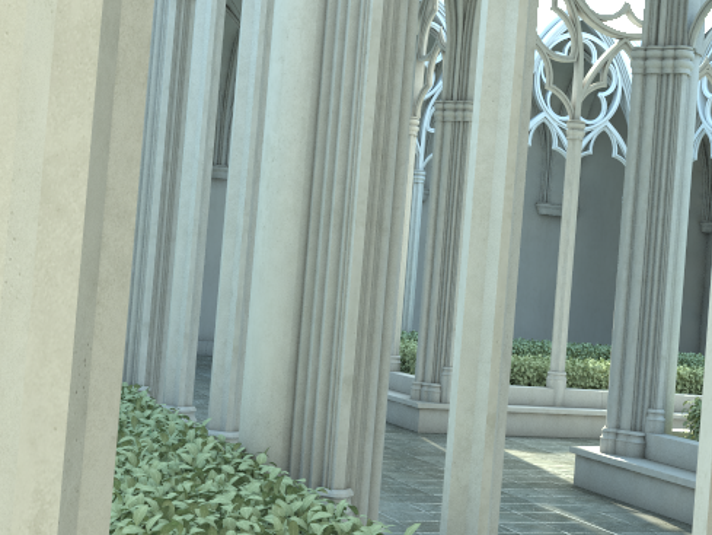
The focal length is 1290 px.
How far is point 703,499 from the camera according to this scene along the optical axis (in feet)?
8.14

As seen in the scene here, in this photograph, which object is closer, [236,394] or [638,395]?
[236,394]

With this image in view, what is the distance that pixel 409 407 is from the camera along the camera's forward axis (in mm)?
15862

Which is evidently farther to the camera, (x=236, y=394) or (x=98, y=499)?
(x=236, y=394)

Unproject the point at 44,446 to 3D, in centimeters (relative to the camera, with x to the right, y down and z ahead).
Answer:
(-37, 22, 158)

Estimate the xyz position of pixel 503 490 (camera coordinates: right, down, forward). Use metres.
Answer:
(1.29, 1.96, 11.28)

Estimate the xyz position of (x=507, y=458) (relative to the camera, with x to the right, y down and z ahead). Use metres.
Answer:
(1.61, 2.02, 13.62)

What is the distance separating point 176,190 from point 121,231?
8.54 metres

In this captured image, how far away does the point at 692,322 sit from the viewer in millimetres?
32090

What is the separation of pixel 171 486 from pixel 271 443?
2.85 ft

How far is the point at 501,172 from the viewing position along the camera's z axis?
4208mm

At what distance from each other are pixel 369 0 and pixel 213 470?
2086 mm

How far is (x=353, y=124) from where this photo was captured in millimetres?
5560

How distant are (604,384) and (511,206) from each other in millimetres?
13449

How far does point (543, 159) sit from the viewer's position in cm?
3060

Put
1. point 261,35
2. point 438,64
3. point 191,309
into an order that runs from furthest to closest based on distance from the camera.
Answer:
1. point 438,64
2. point 191,309
3. point 261,35

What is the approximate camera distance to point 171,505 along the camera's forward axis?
4.17 m

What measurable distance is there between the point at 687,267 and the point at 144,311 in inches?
956

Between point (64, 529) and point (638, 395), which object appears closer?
point (64, 529)

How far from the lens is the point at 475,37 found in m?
15.9

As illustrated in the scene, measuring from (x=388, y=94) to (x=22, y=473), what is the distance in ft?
14.1

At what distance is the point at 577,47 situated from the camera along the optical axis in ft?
54.7

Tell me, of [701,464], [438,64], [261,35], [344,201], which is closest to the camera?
[701,464]
